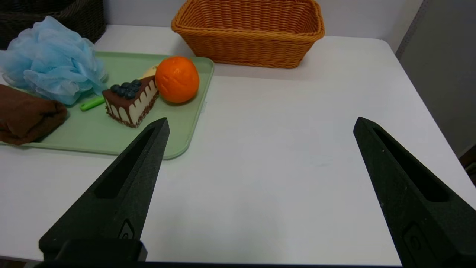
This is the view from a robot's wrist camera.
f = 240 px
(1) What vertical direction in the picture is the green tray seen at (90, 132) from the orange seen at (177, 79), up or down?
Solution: Down
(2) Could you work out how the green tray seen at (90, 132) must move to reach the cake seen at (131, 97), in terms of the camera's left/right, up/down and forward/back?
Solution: Right by 7.2 centimeters, up by 5.4 centimeters and back by 1.3 centimeters
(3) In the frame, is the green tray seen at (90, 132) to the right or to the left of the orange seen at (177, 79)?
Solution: Left
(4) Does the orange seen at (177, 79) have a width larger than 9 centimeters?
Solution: No
